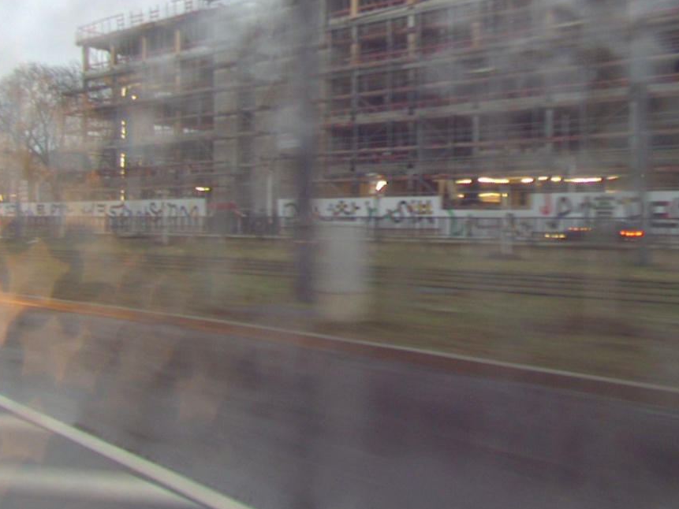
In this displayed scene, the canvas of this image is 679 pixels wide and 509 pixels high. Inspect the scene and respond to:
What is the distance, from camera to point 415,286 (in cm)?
1698

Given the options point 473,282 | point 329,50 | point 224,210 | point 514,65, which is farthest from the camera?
point 224,210

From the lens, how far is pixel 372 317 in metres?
9.78

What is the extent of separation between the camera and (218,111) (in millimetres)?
66456

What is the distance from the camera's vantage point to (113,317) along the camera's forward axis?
1151 centimetres

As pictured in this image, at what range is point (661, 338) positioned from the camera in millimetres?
8429

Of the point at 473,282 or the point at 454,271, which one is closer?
the point at 473,282

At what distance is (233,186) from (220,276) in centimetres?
4839

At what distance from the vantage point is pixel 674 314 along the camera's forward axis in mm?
12273

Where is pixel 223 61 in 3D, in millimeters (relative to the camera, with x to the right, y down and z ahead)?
(-9696, -15765, 65953)

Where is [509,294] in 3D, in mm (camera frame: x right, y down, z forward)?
(3340, 756, 15316)

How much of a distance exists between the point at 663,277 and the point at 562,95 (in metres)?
29.7

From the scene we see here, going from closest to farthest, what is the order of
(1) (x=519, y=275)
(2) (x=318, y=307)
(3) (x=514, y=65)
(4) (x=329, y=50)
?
(2) (x=318, y=307) < (1) (x=519, y=275) < (3) (x=514, y=65) < (4) (x=329, y=50)

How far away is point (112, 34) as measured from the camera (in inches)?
3095

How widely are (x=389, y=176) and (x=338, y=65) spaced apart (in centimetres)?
1242

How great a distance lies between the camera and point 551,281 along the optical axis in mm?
18121

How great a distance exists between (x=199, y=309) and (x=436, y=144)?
4212cm

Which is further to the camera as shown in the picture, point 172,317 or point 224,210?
point 224,210

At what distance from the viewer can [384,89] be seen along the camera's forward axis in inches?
2141

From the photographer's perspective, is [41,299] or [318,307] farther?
[41,299]

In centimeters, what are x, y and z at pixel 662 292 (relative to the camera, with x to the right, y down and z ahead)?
(649, 74, 1554)

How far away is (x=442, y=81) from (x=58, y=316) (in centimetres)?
5103

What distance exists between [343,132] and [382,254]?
33.4m
